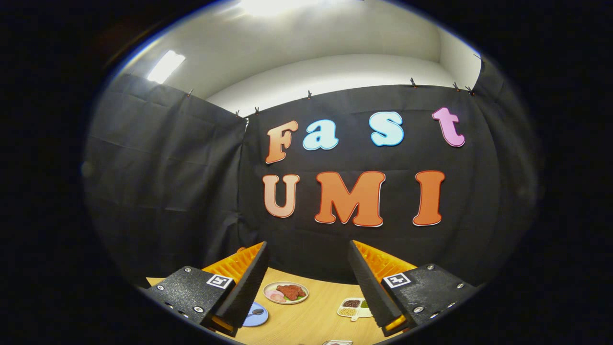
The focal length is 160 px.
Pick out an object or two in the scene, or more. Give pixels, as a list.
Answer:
- dark spoon [255,313]
- white divided dish [354,308]
- wooden table [311,320]

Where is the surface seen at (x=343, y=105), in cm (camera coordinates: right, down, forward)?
(19.8, -51.0, 84.5)

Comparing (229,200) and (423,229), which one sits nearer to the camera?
(423,229)

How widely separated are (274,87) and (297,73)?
31.8 cm

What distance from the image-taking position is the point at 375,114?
0.748 metres

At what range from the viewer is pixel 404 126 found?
670 mm

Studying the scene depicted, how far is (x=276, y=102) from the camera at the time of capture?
1292 mm

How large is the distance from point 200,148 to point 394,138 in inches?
47.60

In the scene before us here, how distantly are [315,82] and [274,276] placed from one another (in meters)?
1.755

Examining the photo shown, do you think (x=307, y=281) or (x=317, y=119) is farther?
(x=317, y=119)

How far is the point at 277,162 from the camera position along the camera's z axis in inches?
39.14

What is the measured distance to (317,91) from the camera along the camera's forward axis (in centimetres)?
107.7

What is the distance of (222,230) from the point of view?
37.26 inches

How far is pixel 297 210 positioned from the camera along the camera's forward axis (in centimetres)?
87.3

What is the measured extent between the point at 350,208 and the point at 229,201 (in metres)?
0.848

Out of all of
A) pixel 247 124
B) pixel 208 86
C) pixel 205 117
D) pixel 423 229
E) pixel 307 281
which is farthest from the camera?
pixel 208 86

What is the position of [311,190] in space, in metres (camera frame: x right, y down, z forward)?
(0.005, 0.070, 0.851)

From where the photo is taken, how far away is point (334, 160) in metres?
0.819
